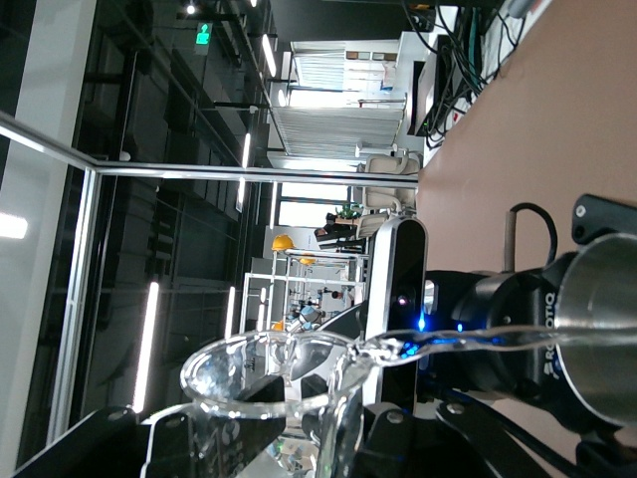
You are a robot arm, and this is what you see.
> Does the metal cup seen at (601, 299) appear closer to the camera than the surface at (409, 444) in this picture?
Nope
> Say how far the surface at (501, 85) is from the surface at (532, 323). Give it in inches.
23
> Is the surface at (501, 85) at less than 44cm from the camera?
Nope
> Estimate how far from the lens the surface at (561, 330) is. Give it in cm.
16
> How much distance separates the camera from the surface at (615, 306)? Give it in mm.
151
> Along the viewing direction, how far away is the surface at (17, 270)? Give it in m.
2.27
